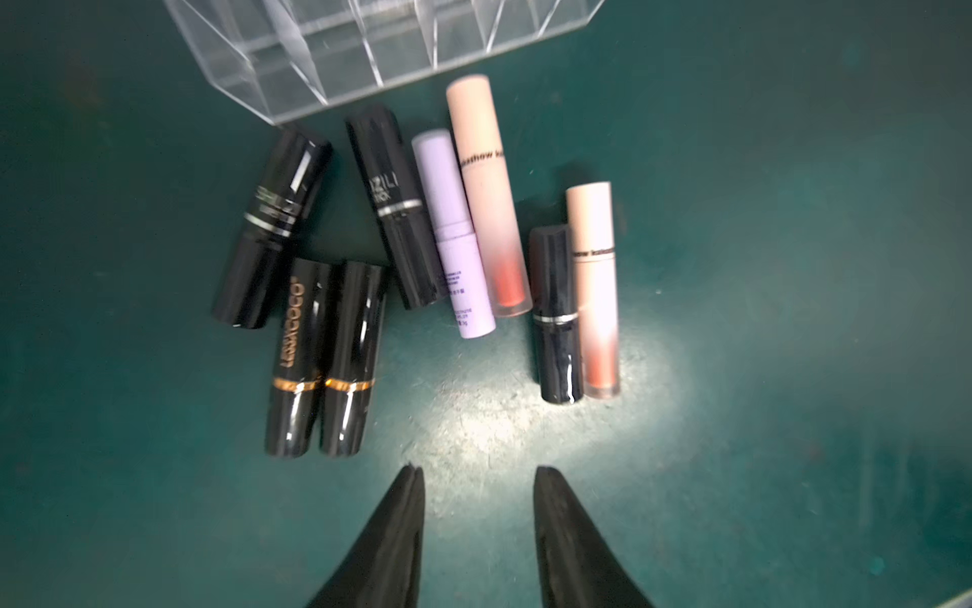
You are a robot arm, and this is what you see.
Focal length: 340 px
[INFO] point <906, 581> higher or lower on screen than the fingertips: lower
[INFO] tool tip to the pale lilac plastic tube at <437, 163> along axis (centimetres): 8.6
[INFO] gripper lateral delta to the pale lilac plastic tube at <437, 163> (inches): left: 0.7
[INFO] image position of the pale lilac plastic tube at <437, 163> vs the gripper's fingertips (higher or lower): higher
